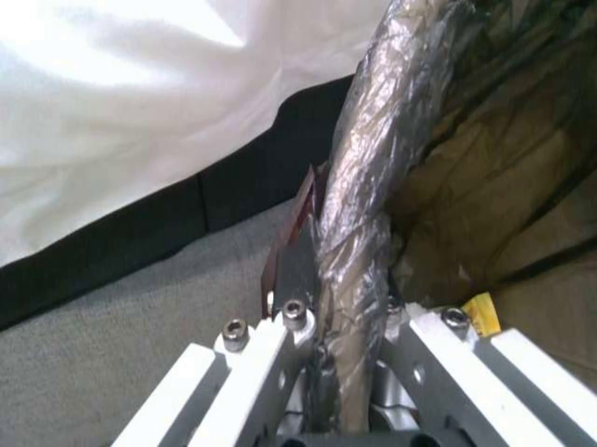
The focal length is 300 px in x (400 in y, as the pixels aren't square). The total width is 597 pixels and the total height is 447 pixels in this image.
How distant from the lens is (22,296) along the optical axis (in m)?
0.23

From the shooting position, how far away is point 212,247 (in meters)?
0.29

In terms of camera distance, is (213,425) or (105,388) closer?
(213,425)

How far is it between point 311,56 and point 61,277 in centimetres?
22.5

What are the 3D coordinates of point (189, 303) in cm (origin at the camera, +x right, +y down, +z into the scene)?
(-10.4, 5.7, 29.2)

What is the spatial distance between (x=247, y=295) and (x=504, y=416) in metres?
0.27

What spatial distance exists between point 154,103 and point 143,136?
1.5cm

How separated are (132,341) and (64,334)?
0.170 ft

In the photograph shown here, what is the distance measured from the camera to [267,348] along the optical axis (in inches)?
3.37

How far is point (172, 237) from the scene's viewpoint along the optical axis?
267 mm

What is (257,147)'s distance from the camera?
27.3 cm

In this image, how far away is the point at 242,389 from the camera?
0.244 ft

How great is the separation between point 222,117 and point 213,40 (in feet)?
0.10

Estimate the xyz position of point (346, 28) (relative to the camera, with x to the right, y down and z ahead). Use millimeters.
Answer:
(32, -99, 202)

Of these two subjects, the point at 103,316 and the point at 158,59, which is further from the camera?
the point at 103,316

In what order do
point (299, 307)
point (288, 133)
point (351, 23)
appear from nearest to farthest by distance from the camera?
point (299, 307) → point (351, 23) → point (288, 133)

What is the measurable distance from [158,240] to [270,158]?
0.11 m

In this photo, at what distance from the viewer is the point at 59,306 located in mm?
242

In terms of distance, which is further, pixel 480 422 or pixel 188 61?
pixel 188 61

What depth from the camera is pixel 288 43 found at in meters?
0.18

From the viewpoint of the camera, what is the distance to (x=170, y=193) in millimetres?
251

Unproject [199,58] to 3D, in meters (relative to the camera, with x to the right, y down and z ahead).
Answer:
(-0.049, -0.062, 0.151)

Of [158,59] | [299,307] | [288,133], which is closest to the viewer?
[299,307]
